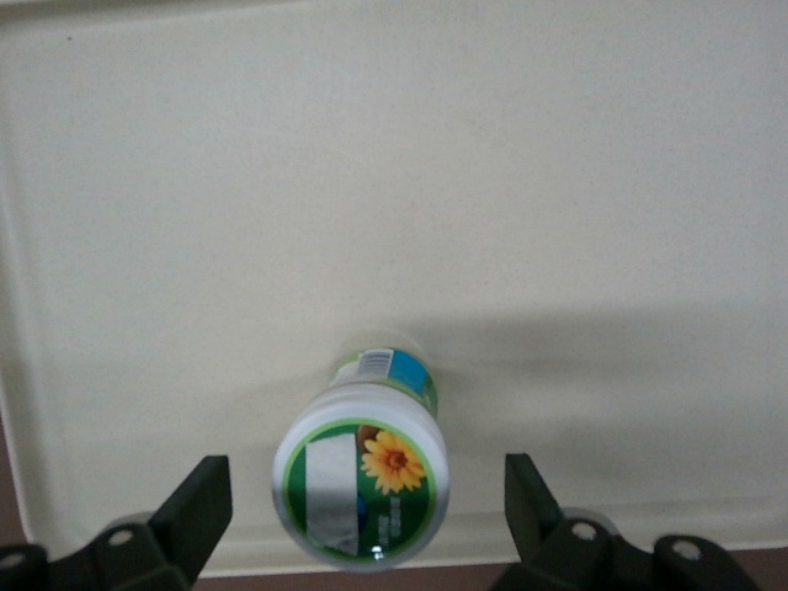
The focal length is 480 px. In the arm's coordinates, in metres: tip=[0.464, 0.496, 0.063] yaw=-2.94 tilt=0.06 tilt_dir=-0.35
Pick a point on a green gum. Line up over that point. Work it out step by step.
Green gum: pixel (365, 494)
Where the gripper would land: (370, 459)
Error right in the picture ≈ 0.000 m
Error up in the picture ≈ -0.006 m
Picture right, in the arm's axes = (cos(yaw), sin(yaw)) = (cos(-2.94), sin(-2.94)) = (-0.980, -0.200)
Picture up, in the arm's axes = (-sin(yaw), cos(yaw)) = (0.200, -0.980)
Move = error right × picture right + error up × picture up = 0.000 × (-0.980, -0.200) + (-0.006) × (0.200, -0.980) = (-0.001, 0.006) m
Target = tip + move = (0.464, 0.496) + (-0.001, 0.006) = (0.463, 0.502) m
Distance to move = √((-0.001)² + 0.006²) = 0.006 m
Lined up before moving (within 0.02 m)? 0.006 < 0.02, so yes
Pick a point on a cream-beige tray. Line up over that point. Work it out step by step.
Cream-beige tray: pixel (369, 185)
Where the gripper would land: (370, 459)
Error right in the picture ≈ -0.006 m
Error up in the picture ≈ 0.097 m
Picture right, in the arm's axes = (cos(yaw), sin(yaw)) = (cos(-2.94), sin(-2.94)) = (-0.980, -0.200)
Picture up, in the arm's axes = (-sin(yaw), cos(yaw)) = (0.200, -0.980)
Move = error right × picture right + error up × picture up = -0.006 × (-0.980, -0.200) + 0.097 × (0.200, -0.980) = (0.025, -0.094) m
Target = tip + move = (0.464, 0.496) + (0.025, -0.094) = (0.489, 0.402) m
Distance to move = √(0.025² + (-0.094)²) = 0.097 m
Lined up before moving (within 0.02 m)? 0.097 ≥ 0.02, so no
